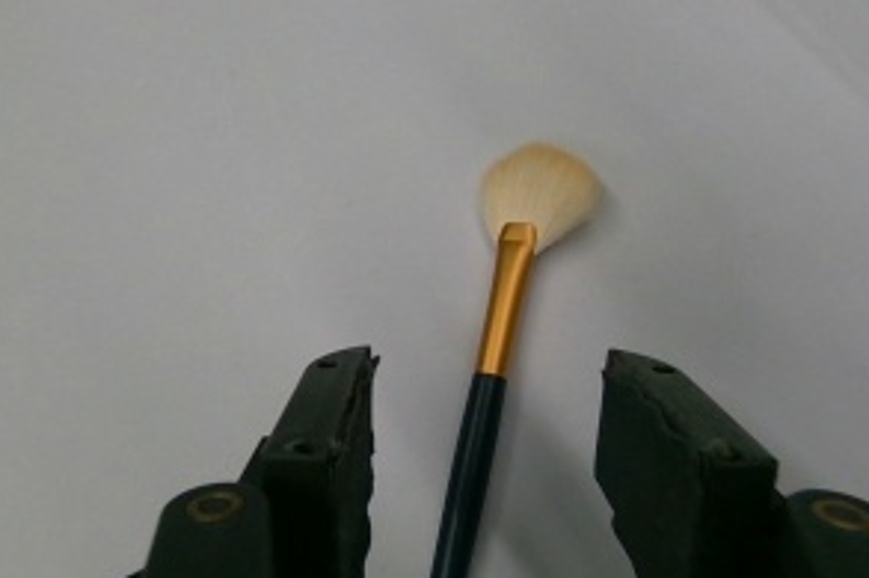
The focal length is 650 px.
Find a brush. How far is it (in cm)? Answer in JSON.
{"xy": [541, 185], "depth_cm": 14.5}
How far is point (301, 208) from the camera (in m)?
0.160
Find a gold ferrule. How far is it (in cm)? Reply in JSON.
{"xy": [517, 238], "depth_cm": 14.4}
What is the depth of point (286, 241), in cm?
15.8
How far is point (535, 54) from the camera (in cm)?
16.0
